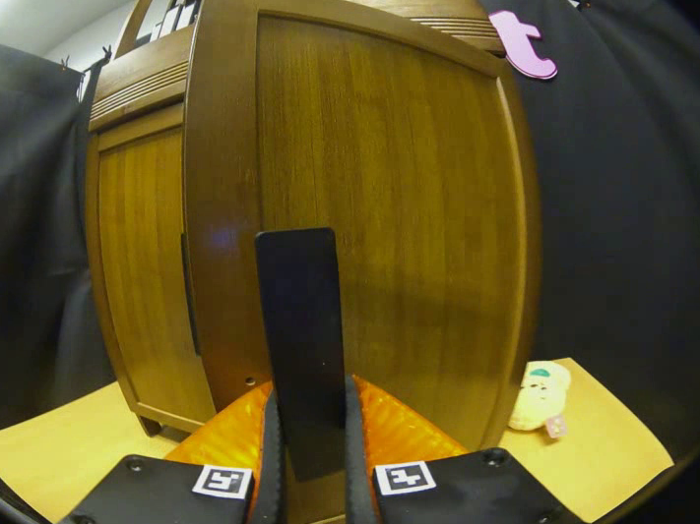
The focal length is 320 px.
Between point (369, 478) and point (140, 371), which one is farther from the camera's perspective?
point (140, 371)

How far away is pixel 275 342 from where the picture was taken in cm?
11.8

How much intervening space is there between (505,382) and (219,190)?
1.055 feet

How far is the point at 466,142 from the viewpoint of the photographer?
0.215m

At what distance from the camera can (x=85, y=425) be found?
0.437 meters

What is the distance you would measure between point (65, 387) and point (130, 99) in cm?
120.0

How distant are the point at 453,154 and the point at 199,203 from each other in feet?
0.577

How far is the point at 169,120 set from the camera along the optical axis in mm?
289

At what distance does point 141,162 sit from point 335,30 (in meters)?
0.291

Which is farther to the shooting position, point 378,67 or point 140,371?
point 140,371

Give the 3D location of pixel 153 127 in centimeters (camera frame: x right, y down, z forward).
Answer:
(-23.2, -18.4, 29.2)

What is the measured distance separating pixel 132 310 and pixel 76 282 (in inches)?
33.32

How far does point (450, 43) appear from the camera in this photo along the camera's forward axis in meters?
0.192

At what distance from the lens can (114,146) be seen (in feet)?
0.993

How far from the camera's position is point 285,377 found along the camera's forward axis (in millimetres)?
121

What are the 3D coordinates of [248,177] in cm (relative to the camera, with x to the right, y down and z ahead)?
(-4.9, -4.7, 14.3)

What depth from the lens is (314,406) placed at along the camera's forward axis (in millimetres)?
123

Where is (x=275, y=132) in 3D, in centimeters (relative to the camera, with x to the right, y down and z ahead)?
(-3.8, -7.7, 14.8)

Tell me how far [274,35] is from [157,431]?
2.425 feet

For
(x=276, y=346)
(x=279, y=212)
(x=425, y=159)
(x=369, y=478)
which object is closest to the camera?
(x=369, y=478)

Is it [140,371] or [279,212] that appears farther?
[140,371]

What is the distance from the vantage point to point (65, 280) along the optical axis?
2.609ft

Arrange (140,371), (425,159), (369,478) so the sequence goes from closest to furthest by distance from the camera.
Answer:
(369,478), (425,159), (140,371)
